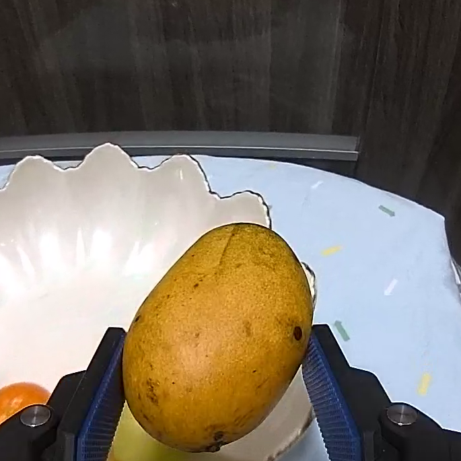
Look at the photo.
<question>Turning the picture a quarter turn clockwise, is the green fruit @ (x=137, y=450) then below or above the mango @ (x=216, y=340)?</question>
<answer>above</answer>
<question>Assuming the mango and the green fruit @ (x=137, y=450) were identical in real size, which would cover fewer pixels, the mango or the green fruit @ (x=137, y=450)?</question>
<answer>the green fruit</answer>
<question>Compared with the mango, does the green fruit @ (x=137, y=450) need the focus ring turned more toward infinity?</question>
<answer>yes</answer>
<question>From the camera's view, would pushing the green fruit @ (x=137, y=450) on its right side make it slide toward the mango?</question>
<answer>no</answer>
